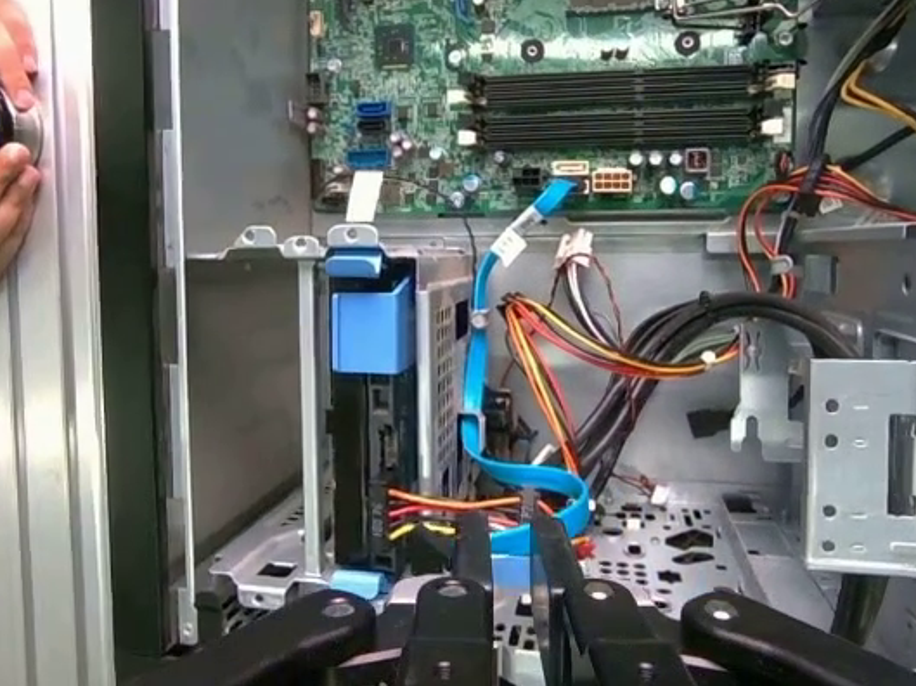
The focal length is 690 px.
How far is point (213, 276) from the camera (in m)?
0.287
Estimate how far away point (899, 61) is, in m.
0.326
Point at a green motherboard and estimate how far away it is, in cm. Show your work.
Position in the image: (504, 47)
Edges: (310, 37), (802, 37)
Span in the image = 802 - 310 = 492 px
Actual span: about 24.9 cm
Distance from the camera = focal length * actual span / span in the image = 690 * 24.9 / 492 = 34.9 cm
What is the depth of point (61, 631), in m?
0.444
